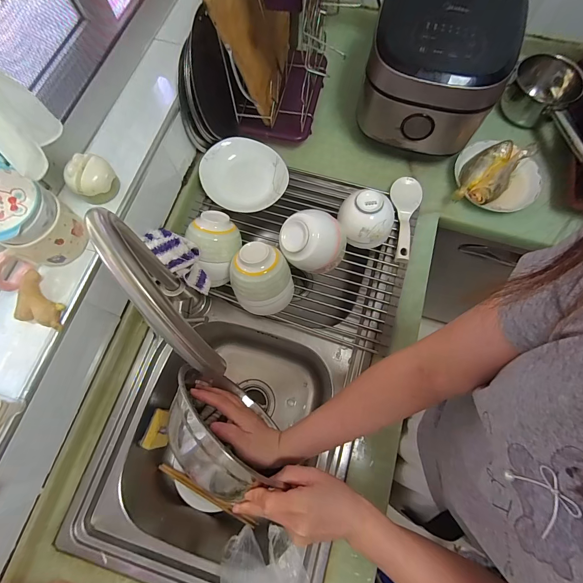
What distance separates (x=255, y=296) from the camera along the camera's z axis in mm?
559

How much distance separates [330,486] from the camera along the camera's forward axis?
0.34 m

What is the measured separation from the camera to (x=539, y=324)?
253 mm

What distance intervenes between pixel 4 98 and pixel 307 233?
0.40 m

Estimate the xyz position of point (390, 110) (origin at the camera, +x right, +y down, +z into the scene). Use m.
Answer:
(0.204, -0.374, 0.652)

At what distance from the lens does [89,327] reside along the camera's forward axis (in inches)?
21.39

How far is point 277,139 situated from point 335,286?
36.7cm

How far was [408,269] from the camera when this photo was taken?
0.64 metres

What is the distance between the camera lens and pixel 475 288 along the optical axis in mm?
1253

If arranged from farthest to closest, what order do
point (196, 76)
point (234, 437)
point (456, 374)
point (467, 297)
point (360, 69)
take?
point (467, 297) → point (360, 69) → point (196, 76) → point (234, 437) → point (456, 374)

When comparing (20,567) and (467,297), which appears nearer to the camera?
(20,567)

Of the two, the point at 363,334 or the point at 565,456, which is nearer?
the point at 565,456

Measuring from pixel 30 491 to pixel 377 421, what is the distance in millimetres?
538

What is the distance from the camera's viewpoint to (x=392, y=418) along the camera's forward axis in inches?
14.95

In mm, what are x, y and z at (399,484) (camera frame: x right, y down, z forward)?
(194, 345, 562)

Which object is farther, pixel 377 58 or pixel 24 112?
pixel 377 58

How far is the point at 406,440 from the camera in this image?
21.10 inches

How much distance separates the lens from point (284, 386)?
0.78m

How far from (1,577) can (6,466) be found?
0.525 feet

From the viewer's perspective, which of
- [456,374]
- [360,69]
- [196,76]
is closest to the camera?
[456,374]

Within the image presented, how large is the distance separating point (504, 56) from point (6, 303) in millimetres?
873

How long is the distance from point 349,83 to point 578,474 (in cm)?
87.3

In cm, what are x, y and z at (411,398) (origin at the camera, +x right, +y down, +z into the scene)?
(14.2, 12.6, 37.0)
